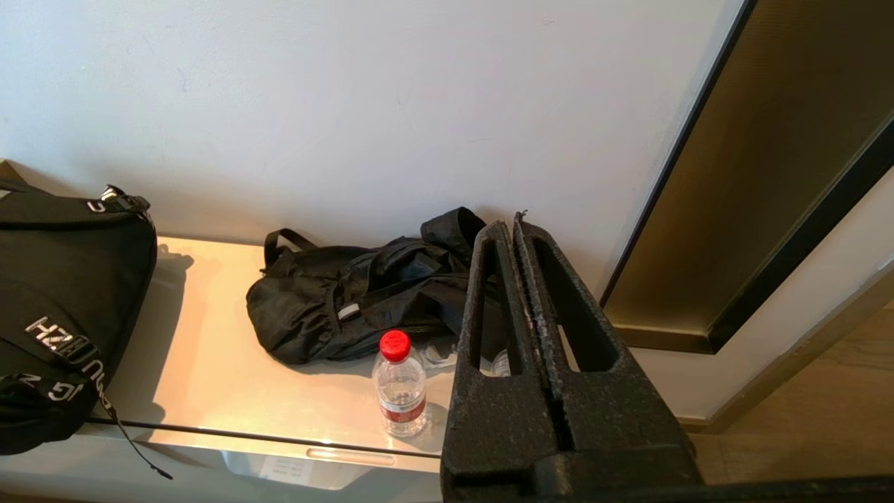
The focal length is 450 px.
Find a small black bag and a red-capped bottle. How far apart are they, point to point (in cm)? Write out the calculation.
Small black bag: at (75, 242), depth ≈ 59.6 cm
Red-capped bottle: at (399, 371), depth ≈ 49.0 cm
Difference across the image ≈ 46.9 cm
Depth difference = 59.6 − 49.0 = 10.6 cm
Straight-line distance = √(difference across the image² + depth difference²) = √(46.9² + 10.6²) = 48.1 cm
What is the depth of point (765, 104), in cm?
55.9
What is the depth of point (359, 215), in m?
0.76
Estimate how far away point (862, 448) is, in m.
1.57
